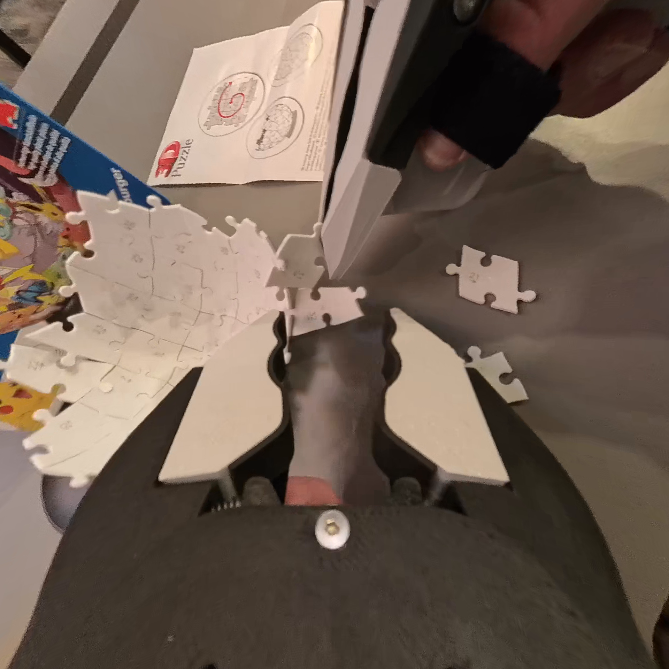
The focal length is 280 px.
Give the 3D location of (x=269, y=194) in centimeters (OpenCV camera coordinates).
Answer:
(-4.7, -10.1, 20.3)

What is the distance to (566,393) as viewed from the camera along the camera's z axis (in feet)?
0.408

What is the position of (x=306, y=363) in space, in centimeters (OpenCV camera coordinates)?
(-1.7, 1.7, 16.6)

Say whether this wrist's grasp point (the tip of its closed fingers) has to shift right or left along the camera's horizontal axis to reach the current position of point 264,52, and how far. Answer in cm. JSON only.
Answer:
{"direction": "left", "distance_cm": 6.0}

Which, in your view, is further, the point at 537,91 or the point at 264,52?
the point at 264,52

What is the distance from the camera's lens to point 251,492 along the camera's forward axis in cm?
5.7

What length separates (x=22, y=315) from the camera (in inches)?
6.91

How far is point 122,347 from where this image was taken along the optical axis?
158 millimetres

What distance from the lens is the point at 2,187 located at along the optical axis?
6.11 inches

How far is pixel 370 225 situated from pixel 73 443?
16.3cm

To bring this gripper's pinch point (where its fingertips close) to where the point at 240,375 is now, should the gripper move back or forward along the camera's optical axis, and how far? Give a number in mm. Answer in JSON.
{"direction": "back", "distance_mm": 55}

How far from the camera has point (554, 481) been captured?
6.0 centimetres

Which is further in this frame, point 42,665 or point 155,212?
point 155,212

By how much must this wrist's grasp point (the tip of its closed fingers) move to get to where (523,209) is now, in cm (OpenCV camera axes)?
(9.9, -5.5, 0.4)

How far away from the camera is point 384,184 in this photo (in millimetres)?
95

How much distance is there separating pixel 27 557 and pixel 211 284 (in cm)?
24.5

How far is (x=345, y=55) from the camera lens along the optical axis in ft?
0.347

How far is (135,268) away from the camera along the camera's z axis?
15.0 cm

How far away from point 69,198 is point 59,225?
0.018 meters

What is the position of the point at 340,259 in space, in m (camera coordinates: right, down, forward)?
(0.003, -0.034, 0.128)

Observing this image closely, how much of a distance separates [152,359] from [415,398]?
154mm

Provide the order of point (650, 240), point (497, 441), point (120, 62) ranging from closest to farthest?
point (497, 441)
point (650, 240)
point (120, 62)

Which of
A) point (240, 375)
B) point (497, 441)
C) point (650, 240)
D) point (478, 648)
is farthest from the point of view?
point (650, 240)

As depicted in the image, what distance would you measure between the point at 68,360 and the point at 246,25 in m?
0.319

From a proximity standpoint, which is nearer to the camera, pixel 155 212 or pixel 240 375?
pixel 240 375

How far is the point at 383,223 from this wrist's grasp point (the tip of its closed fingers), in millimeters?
69

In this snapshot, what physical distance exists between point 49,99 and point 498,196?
527 mm
